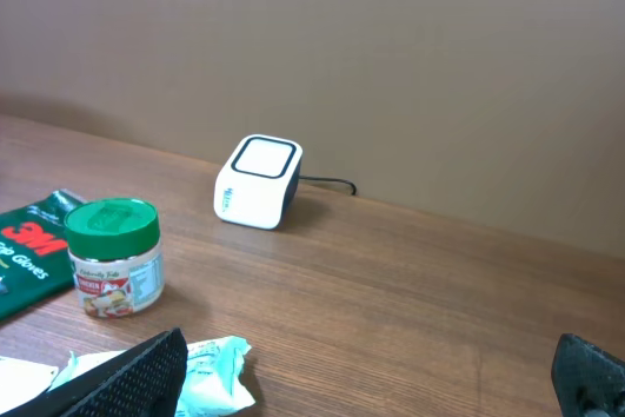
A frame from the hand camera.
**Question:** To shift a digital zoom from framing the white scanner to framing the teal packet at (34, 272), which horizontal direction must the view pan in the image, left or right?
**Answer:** left

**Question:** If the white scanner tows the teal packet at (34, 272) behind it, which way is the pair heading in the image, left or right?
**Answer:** right

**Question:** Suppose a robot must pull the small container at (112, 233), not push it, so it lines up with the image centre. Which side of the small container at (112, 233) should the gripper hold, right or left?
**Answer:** right

